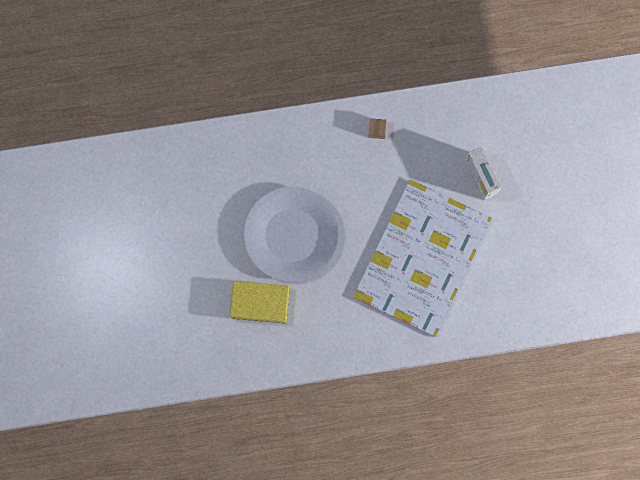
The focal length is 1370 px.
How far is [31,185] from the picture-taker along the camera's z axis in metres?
2.55

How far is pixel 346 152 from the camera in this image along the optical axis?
8.366ft

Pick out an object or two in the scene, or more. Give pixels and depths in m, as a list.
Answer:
- book (422, 258): 2.508 m
- plate (291, 233): 2.524 m

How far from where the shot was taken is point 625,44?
324.8 centimetres

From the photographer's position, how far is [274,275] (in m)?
2.50

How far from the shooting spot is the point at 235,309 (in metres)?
2.48

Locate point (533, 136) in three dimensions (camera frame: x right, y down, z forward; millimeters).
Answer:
(396, -192, 2549)

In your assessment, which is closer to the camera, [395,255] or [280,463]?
[395,255]

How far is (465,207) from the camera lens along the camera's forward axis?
2521 mm

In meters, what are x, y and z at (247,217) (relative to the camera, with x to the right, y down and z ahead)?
(-0.133, -0.041, 2.513)

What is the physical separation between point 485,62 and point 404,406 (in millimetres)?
832

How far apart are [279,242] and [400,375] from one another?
2.409ft

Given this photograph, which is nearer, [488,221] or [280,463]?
[488,221]

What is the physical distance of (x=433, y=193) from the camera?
8.286 feet

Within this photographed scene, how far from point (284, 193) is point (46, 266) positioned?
458 millimetres

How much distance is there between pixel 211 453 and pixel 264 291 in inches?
30.00

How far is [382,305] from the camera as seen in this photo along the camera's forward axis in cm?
249.6
